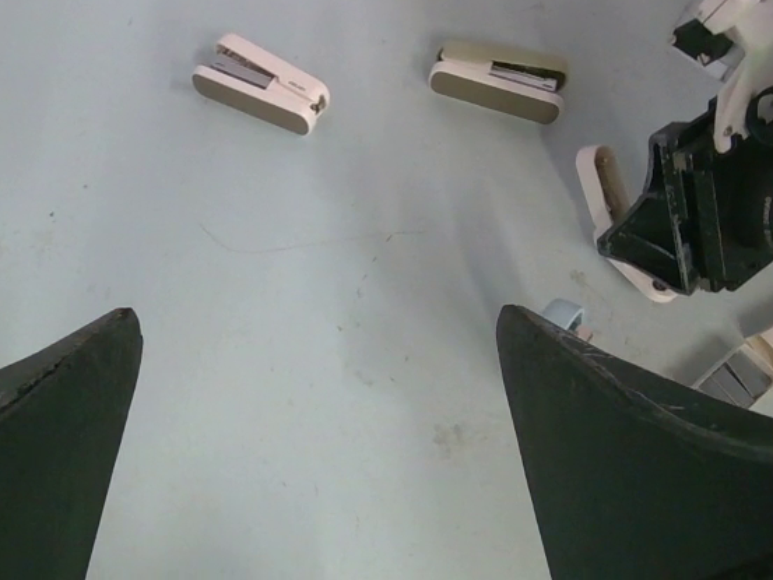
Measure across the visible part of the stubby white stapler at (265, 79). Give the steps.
True size ≈ 4.9 cm
Edges: (247, 113), (277, 58)
Size in the image = √((277 − 247)² + (113 − 58)²) = 63 px
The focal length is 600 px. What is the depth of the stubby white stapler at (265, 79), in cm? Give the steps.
Depth = focal length × true size / size in the image = 600 × 4.9 / 63 = 46.7 cm
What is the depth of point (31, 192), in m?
0.448
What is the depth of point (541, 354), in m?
0.118
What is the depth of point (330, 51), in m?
0.506
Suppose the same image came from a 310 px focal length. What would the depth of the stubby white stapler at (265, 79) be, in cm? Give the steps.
Depth = focal length × true size / size in the image = 310 × 4.9 / 63 = 24.1 cm
